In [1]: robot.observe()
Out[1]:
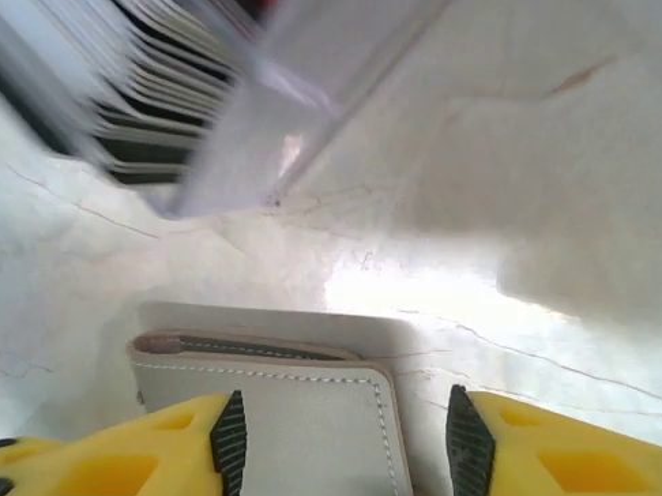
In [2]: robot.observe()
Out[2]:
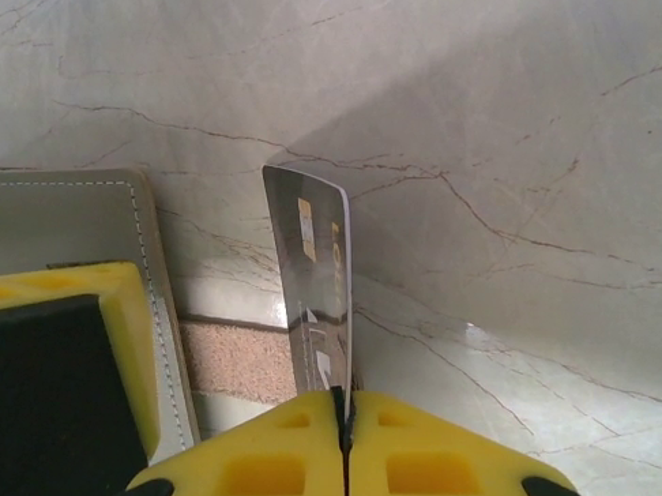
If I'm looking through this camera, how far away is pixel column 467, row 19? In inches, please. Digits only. 3.6
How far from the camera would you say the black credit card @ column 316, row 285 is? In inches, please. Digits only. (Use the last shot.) 4.5
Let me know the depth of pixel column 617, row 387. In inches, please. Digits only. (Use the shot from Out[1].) 4.4
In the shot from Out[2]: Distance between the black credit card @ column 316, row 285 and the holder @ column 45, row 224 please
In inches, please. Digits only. 3.0
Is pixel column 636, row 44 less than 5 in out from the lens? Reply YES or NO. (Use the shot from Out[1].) YES
